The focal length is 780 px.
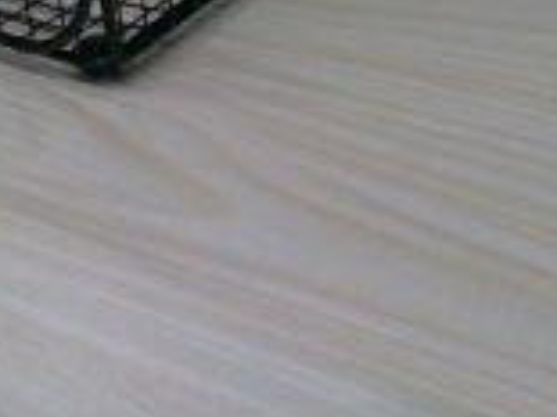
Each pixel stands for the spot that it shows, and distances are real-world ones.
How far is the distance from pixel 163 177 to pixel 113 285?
0.130 feet

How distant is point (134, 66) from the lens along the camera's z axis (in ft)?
0.802

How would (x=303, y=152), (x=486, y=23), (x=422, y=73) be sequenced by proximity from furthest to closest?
1. (x=486, y=23)
2. (x=422, y=73)
3. (x=303, y=152)

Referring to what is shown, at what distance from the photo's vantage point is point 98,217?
18.9cm

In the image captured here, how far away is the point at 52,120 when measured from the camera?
0.723ft

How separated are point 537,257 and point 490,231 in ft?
0.039

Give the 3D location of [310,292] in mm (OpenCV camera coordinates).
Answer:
(7, 19, 172)

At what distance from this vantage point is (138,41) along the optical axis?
9.37 inches

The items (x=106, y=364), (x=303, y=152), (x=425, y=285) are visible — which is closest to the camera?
(x=106, y=364)

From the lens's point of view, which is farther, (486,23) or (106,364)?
(486,23)

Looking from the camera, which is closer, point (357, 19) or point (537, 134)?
point (537, 134)

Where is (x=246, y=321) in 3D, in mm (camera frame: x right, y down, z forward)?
(-7, 24, 165)

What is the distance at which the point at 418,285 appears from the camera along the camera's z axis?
175 millimetres

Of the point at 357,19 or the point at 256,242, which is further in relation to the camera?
the point at 357,19

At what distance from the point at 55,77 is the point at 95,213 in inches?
2.69

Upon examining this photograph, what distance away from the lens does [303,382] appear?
15.4 centimetres

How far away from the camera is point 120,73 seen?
24.2cm

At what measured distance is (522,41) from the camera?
10.24 inches

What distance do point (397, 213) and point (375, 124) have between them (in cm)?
3.8

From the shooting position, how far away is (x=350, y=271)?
177mm

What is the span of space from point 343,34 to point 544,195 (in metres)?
0.093

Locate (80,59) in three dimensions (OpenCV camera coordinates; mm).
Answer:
(-60, -45, 233)

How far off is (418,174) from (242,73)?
0.068 m
